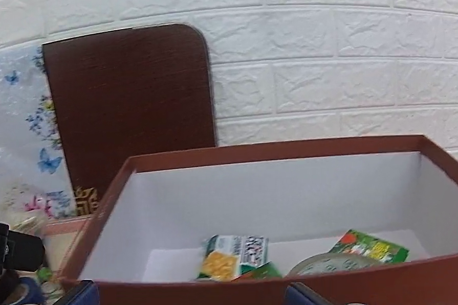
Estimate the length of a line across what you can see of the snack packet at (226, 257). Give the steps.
True size ≈ 5.3 cm
Endpoints: (205, 257), (266, 259)
Apparent size = √((266 - 205)² + (259 - 257)²) = 61 px
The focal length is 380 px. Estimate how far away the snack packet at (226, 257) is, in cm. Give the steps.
Depth = focal length × true size / apparent size = 380 × 5.3 / 61 = 33.0 cm
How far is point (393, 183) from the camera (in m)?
0.33
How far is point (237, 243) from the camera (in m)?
0.33
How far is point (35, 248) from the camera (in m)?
0.17
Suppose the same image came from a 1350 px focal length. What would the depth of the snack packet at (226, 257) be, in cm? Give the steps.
Depth = focal length × true size / apparent size = 1350 × 5.3 / 61 = 117.3 cm
